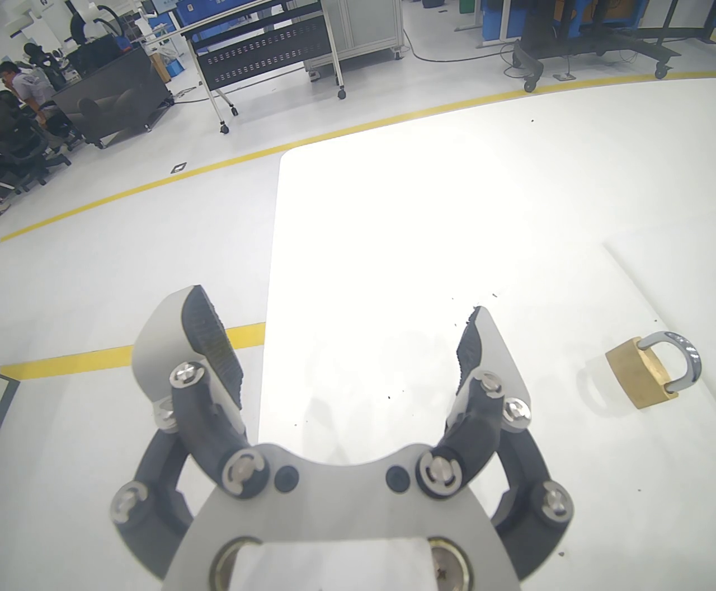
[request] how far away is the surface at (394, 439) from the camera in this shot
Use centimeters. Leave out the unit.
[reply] 20.4
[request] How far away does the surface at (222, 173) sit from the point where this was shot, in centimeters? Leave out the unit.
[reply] 210.2
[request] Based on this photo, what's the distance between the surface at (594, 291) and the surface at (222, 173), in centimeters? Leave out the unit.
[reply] 243.6
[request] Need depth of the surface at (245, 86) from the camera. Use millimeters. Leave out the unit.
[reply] 3186
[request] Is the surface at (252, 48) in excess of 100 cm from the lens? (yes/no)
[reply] yes
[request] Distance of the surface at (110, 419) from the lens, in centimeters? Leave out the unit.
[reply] 118.3
